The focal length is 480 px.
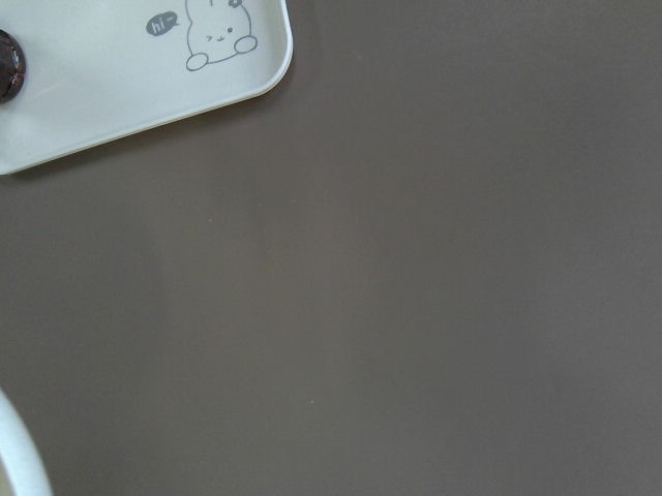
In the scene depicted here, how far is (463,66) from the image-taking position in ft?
1.006

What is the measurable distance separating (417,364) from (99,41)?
0.353 m

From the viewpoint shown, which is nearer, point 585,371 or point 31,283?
point 585,371

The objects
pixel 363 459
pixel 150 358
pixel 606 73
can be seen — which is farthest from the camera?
pixel 150 358

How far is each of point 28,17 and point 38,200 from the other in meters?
0.158

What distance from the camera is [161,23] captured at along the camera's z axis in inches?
14.51

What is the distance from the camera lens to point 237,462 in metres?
0.364

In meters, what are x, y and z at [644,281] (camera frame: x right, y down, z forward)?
(0.184, 0.021, 0.281)

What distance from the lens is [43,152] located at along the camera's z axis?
0.407 meters

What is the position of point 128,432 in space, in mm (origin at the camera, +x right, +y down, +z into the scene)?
(-167, 153, 393)

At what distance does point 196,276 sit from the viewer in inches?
14.52

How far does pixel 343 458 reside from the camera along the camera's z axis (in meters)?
0.338

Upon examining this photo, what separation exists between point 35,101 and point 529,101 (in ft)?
1.292

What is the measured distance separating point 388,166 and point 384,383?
0.148 metres

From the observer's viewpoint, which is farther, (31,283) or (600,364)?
(31,283)

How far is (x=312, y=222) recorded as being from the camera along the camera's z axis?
0.339 metres

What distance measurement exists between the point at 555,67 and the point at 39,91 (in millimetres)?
403

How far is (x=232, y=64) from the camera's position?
0.352 m

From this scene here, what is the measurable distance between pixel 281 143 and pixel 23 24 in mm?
267

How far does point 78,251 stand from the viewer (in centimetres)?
40.2

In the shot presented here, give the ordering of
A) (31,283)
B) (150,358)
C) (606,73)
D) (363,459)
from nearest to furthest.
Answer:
(606,73) → (363,459) → (150,358) → (31,283)

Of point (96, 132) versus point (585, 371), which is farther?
point (96, 132)

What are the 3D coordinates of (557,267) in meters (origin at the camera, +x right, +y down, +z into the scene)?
(0.139, 0.013, 0.295)
